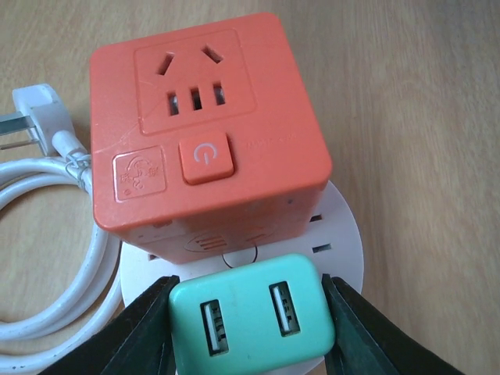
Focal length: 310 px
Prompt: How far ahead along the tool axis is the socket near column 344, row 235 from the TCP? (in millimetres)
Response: Roughly 32 mm.

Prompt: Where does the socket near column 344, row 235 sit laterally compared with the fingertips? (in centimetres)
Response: For the socket near column 344, row 235: 3.8 cm right.

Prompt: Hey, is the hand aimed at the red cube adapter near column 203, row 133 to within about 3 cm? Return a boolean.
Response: false

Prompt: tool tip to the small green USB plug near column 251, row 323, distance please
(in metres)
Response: Roughly 0.021 m.

